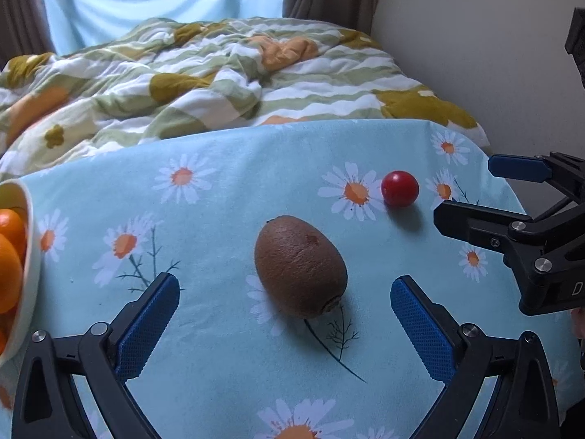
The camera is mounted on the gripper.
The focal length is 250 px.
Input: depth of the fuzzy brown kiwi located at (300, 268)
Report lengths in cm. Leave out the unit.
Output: 13.4
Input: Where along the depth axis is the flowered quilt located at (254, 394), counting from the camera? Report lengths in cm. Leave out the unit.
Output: 12.1
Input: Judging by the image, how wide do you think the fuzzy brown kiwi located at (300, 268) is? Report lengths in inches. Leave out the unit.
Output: 1.9
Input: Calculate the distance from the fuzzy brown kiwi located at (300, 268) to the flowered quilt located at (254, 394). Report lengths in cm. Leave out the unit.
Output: 8.6
